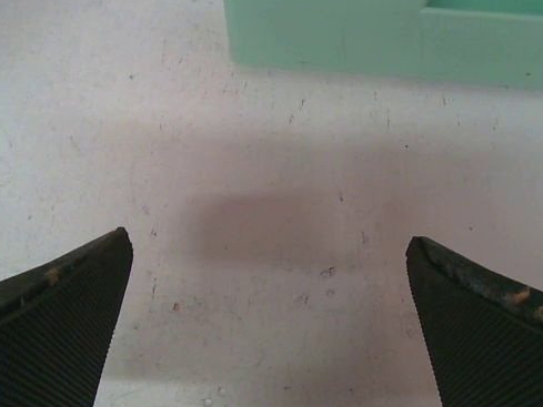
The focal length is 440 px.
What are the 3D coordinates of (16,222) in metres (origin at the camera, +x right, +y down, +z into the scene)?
(-0.110, 0.008, 0.188)

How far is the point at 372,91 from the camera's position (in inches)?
8.44

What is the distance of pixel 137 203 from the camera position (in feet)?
0.63

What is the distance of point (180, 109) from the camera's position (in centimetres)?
21.0

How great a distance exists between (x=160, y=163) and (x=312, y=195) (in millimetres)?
70

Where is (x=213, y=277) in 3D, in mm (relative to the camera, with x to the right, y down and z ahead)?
(-23, 30, 180)

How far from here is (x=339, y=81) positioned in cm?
21.6

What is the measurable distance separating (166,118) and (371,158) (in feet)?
0.32

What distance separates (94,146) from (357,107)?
0.12 meters

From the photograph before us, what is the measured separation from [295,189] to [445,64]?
0.298 feet

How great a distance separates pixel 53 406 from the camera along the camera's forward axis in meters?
0.10

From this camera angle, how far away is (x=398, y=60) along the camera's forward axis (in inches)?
7.89

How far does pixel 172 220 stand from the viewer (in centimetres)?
18.9

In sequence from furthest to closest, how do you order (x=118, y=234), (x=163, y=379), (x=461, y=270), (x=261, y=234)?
(x=261, y=234), (x=163, y=379), (x=118, y=234), (x=461, y=270)

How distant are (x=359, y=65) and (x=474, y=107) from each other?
60mm

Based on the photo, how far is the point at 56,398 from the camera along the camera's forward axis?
101 mm

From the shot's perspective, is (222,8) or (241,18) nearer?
(241,18)

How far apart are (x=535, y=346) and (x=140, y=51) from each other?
0.21 meters

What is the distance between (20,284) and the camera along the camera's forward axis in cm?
9.6

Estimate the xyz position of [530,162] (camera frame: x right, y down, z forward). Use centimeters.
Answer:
(12.0, -1.9, 20.1)

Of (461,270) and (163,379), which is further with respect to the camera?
(163,379)

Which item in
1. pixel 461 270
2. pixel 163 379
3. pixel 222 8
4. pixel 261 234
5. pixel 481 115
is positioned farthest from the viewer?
pixel 222 8

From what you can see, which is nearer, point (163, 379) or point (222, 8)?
point (163, 379)
